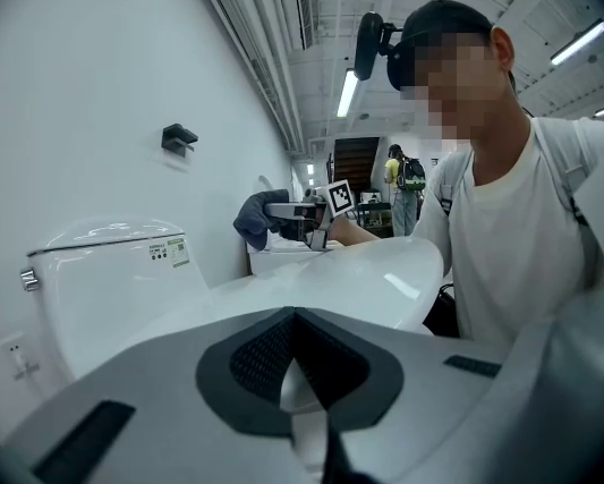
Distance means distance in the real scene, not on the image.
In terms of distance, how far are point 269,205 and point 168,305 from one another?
334 mm

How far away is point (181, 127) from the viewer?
57.3 centimetres

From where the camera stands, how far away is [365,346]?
2.72 inches

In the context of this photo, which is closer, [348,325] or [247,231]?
[348,325]

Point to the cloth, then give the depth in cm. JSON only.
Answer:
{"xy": [255, 217], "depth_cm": 27.3}

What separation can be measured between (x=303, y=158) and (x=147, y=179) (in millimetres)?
4572

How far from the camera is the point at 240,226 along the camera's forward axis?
10.61 inches

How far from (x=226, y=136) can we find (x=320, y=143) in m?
3.438

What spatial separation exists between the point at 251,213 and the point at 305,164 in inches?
192.12

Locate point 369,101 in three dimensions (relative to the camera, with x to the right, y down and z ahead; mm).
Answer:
(1327, -2602, 2505)

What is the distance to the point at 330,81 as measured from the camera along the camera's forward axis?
80.35 inches

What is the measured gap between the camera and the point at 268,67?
1.477 metres

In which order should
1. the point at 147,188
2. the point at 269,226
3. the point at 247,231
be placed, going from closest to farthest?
1. the point at 247,231
2. the point at 269,226
3. the point at 147,188

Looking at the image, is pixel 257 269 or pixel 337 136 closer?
pixel 257 269

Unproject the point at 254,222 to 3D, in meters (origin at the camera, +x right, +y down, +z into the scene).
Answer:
(-0.077, -0.031, 0.270)

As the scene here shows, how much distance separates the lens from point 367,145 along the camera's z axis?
403.2cm

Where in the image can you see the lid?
(350, 281)

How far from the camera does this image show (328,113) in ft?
9.404

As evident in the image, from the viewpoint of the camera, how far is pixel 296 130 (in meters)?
3.182
